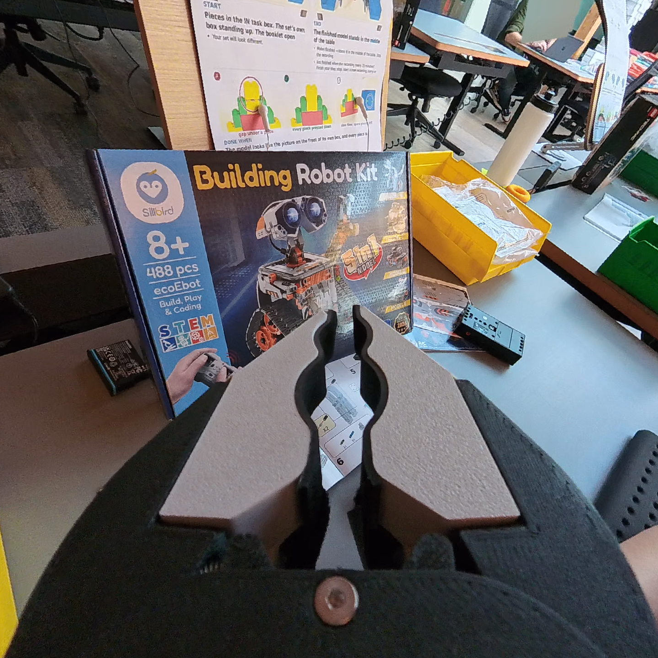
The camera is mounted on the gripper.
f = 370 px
The depth of the open instruction booklet at pixel x=338, y=409 is 16.5 inches.
By my estimate, the spot at x=365, y=198 is 16.2 inches from the camera.
Looking at the spot at x=180, y=460 and the upright robot kit box at pixel x=260, y=257, the camera sits closer to the spot at x=180, y=460.
Of the spot at x=573, y=365 and the spot at x=555, y=180, the one with the larger depth is the spot at x=555, y=180.
From the lens, the spot at x=471, y=329 is about 21.7 inches away.
